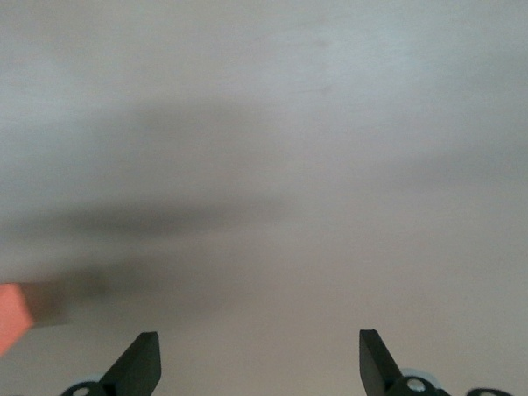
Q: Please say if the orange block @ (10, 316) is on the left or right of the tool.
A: Left, judging by the image.
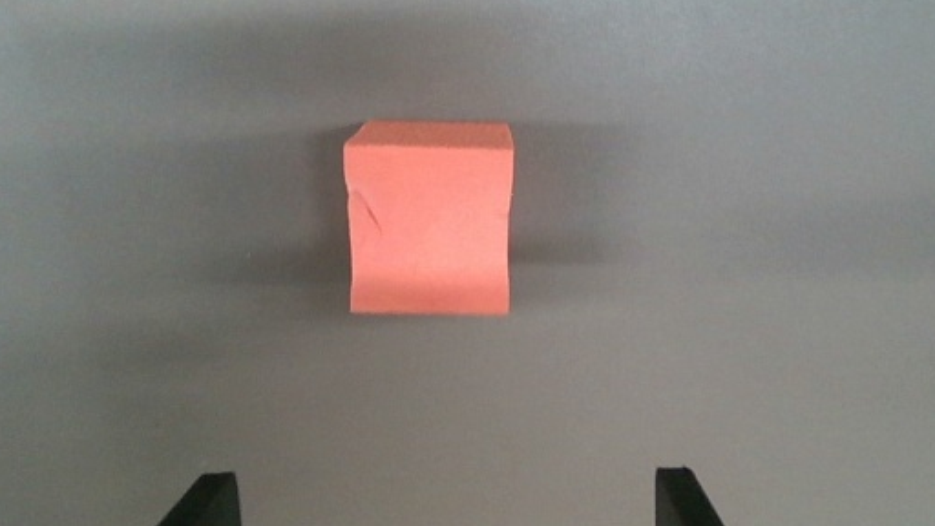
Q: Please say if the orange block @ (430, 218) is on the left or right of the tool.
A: Left, judging by the image.
